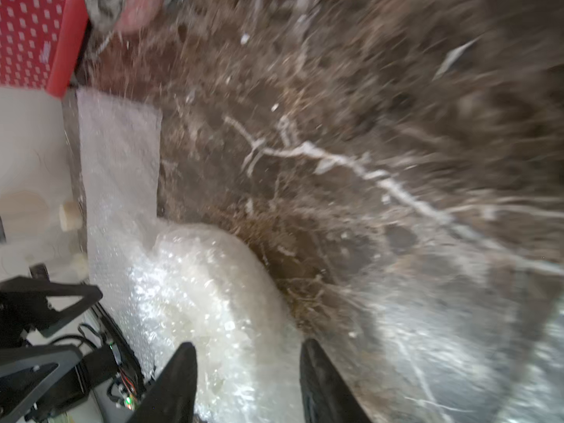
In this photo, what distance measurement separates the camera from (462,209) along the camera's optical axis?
13.7 centimetres

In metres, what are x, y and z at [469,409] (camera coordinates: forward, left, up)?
(0.151, -0.095, -0.095)

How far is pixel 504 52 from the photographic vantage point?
119 mm

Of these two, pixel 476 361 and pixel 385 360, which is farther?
pixel 385 360

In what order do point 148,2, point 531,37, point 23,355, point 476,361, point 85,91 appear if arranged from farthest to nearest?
point 85,91 > point 148,2 > point 23,355 > point 476,361 > point 531,37

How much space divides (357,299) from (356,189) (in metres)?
0.07

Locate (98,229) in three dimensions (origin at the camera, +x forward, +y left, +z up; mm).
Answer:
(471, 364, -34)

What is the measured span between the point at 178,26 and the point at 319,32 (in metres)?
0.16

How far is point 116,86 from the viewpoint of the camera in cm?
33.6

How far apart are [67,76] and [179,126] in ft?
1.08

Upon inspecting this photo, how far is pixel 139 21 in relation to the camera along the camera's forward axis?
0.21m

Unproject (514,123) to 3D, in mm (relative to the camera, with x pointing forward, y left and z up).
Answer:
(122, -95, 34)

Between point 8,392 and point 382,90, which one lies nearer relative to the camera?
point 382,90

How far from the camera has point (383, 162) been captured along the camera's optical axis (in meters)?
0.15

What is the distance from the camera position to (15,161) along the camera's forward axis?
51.1cm

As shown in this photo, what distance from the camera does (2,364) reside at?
6.22 inches

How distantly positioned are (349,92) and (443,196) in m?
0.07

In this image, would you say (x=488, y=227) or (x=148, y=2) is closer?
(x=488, y=227)

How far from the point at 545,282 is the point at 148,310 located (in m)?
0.23

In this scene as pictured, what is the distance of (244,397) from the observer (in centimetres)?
13.7

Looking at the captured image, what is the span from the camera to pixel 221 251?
0.15m

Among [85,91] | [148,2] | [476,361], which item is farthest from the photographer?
[85,91]

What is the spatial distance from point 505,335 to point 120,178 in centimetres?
41.9
